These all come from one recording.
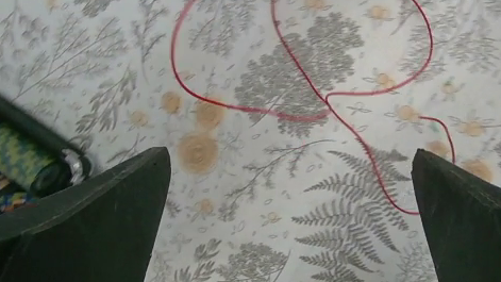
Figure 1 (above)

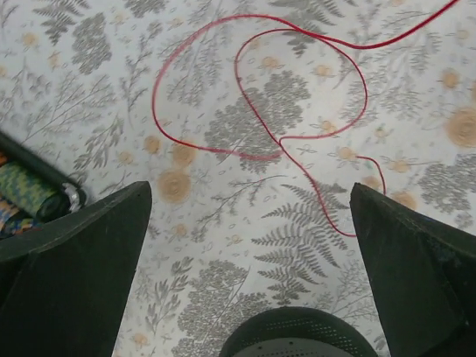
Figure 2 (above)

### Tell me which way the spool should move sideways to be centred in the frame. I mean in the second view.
Right

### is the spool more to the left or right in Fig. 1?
Left

